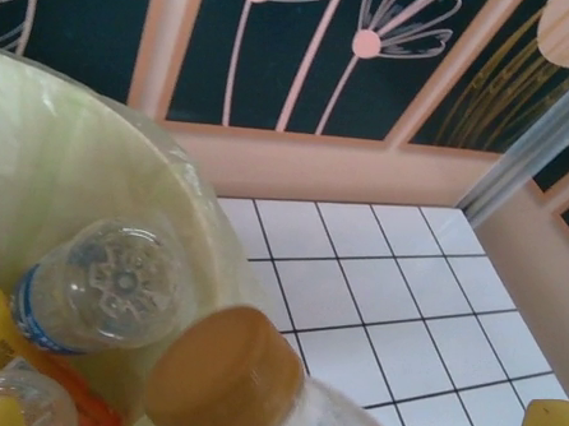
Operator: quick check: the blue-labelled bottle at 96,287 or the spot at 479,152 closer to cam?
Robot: The blue-labelled bottle at 96,287
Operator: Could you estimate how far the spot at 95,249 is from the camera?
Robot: 24.0 cm
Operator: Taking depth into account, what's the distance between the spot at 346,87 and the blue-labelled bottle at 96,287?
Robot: 43.9 cm
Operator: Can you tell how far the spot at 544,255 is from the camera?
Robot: 80.6 cm
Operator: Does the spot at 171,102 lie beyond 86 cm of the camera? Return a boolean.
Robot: False
